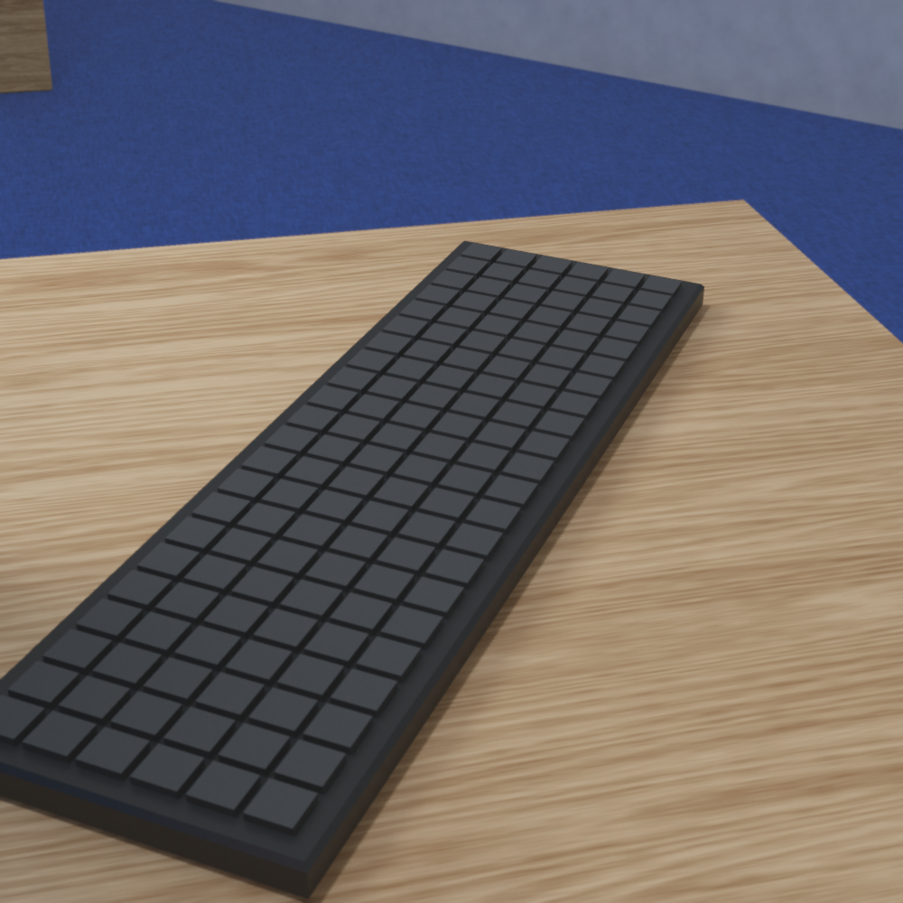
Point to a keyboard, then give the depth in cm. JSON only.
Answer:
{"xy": [337, 571], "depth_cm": 56.9}

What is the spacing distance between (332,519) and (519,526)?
0.070 m

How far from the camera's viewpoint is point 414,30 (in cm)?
371.0

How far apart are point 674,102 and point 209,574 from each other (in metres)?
2.947

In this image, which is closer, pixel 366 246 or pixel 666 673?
pixel 666 673

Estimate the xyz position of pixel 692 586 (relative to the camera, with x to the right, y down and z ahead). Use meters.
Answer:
(0.089, 0.050, 0.595)

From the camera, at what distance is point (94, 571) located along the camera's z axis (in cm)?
59.5

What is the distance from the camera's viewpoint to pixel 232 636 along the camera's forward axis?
0.535 metres

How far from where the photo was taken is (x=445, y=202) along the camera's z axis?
2843 mm

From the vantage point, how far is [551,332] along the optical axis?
0.737 metres

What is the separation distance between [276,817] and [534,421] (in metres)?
0.253

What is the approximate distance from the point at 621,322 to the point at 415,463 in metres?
0.161

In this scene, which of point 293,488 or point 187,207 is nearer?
point 293,488

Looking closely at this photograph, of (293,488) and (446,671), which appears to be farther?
(293,488)

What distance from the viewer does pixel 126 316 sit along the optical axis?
2.562 feet

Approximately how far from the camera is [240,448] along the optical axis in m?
0.675

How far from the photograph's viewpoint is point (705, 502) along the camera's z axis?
2.118ft

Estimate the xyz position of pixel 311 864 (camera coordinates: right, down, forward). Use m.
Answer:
(-0.040, 0.116, 0.452)
